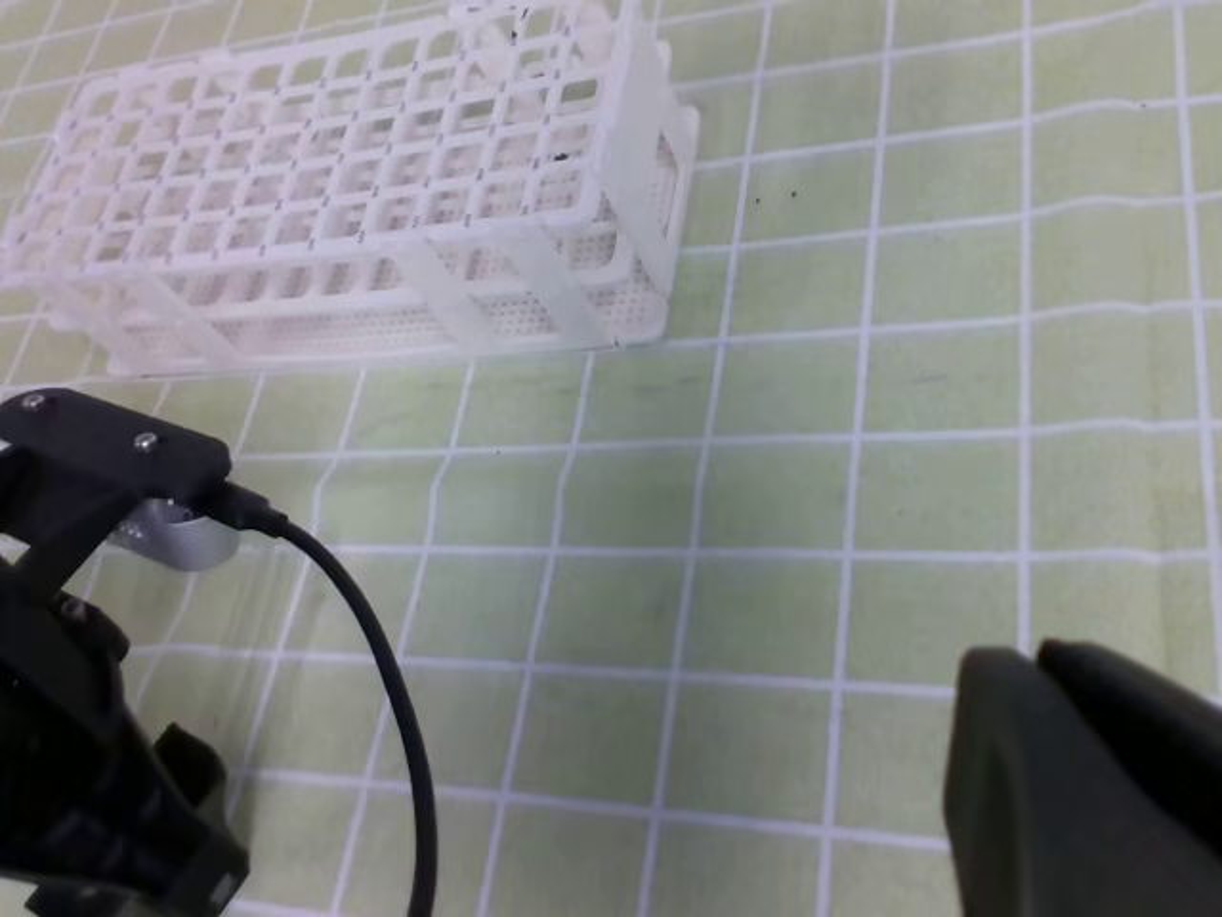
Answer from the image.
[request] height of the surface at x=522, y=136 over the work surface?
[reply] Around 64 mm
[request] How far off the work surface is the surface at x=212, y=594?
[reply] Around 0 mm
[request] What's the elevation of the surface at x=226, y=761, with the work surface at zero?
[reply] Around 0 mm
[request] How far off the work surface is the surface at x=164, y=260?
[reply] Around 67 mm
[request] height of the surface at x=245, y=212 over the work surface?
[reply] Around 65 mm
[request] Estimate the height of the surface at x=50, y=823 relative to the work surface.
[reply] Around 92 mm
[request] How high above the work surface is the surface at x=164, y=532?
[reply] Around 86 mm
